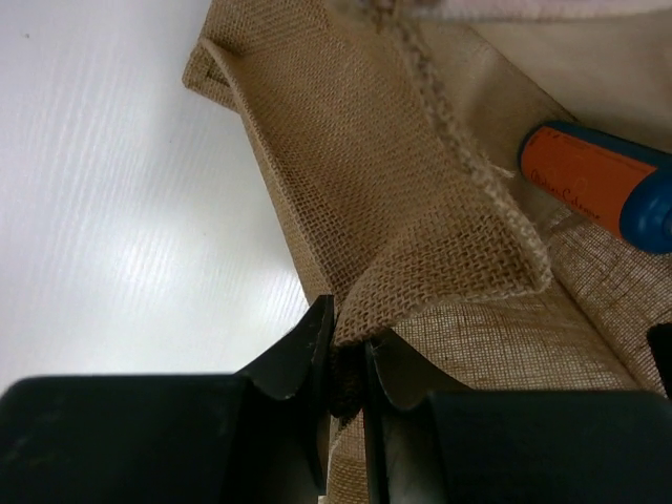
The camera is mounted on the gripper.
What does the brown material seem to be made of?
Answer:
Coarse woven cloth, like burlap
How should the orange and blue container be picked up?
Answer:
Move any loose cloth out of the way, then grip it gently around its rounded sides.
what is distance of the spot at (x=573, y=269) to the camera
Give it in cm. No need to be exact.
Answer:
34
Figure out whether the spot at (x=500, y=248) or the spot at (x=245, y=263) is nearer the camera.
Answer:
spot at (x=500, y=248)
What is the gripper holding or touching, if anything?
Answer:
It is pinching a fold of brown woven fabric between its black fingers.
distance camera the white table at pixel (x=116, y=210)
Give it in cm. No need to be exact.
Answer:
26
